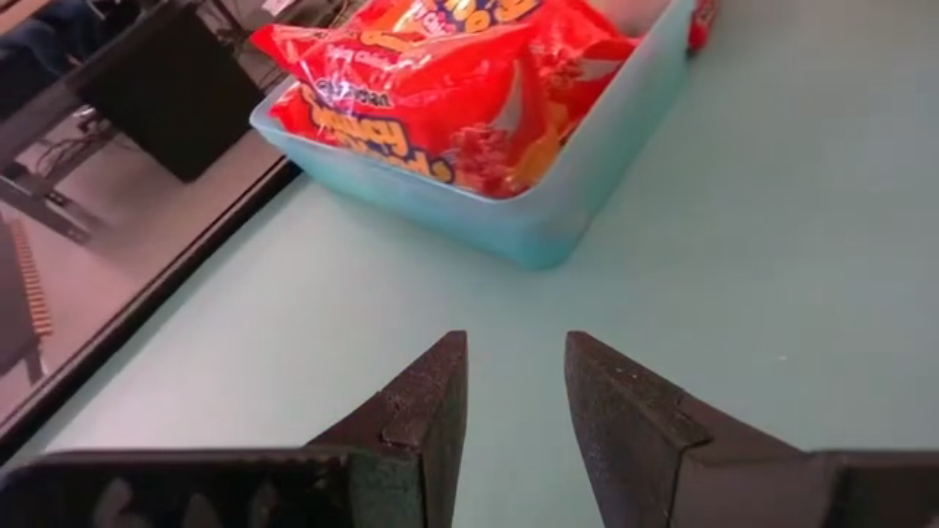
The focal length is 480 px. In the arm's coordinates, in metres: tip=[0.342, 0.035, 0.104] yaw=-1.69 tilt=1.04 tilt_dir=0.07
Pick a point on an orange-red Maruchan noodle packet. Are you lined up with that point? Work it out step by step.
Orange-red Maruchan noodle packet: at (432, 103)
Spot straight below the gripper: (581, 471)
Offset right in the picture ~ -0.036 m
Offset up in the picture ~ 0.138 m
Picture right, in the arm's axes = (cos(yaw), sin(yaw)) = (cos(-1.69), sin(-1.69)) = (-0.119, -0.993)
Picture up, in the arm's axes = (-sin(yaw), cos(yaw)) = (0.993, -0.119)
Move = offset right * picture right + offset up * picture up = -0.036 * (-0.119, -0.993) + 0.138 * (0.993, -0.119) = (0.141, 0.019) m
Target = tip + move = (0.342, 0.035) + (0.141, 0.019) = (0.483, 0.054) m
Distance to move = sqrt(0.141**2 + 0.019**2) = 0.142 m
Lined up (within 0.02 m)? 0.142 >= 0.02, so no
